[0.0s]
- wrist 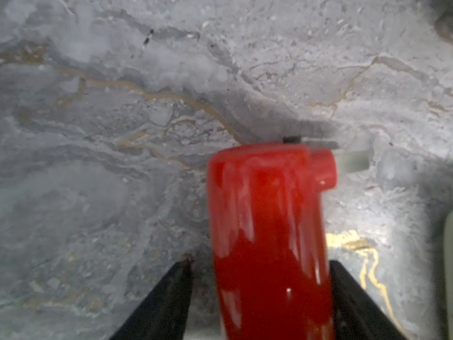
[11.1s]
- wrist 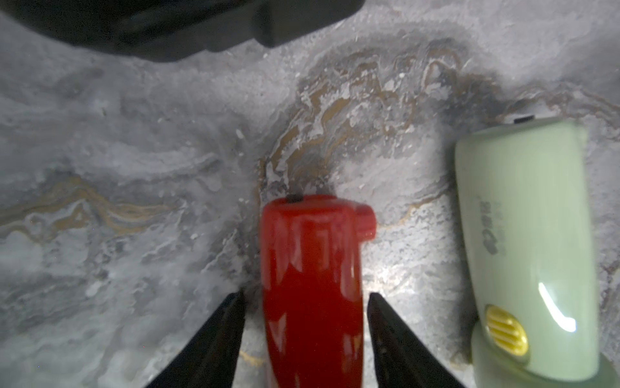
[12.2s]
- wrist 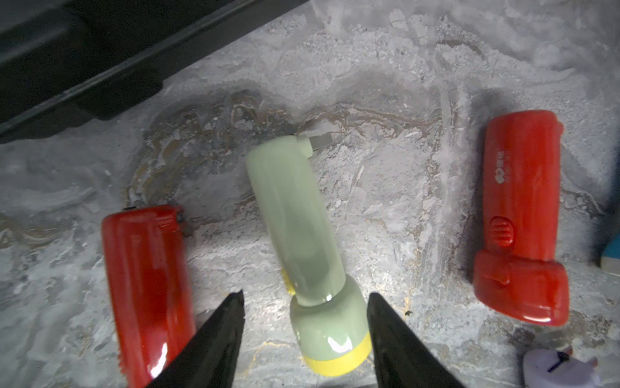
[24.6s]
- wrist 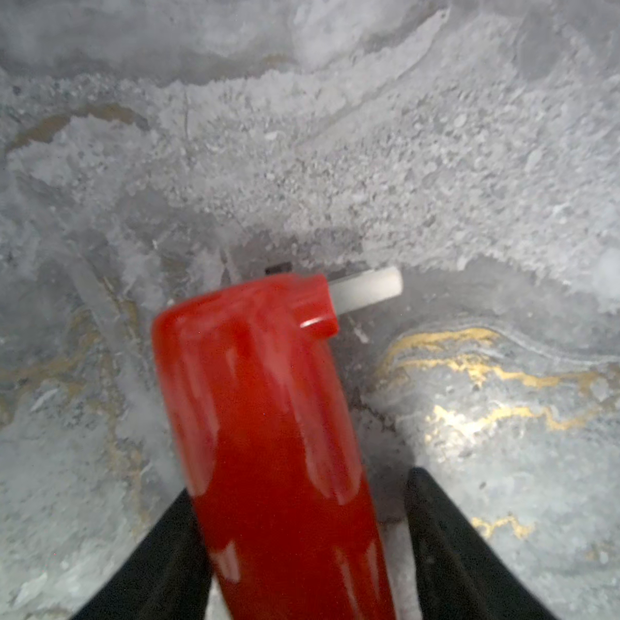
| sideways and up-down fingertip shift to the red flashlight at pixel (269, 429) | Left by 0.01 m, up by 0.04 m. |
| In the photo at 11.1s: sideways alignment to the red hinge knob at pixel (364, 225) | Right by 0.02 m. |
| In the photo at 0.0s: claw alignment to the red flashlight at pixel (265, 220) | Right by 0.00 m, up by 0.04 m. |
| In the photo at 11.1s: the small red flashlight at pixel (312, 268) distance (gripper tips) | 0.04 m. |
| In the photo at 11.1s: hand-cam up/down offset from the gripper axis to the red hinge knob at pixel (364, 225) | Up by 0.04 m. |
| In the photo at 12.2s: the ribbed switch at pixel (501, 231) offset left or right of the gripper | Right by 0.13 m. |
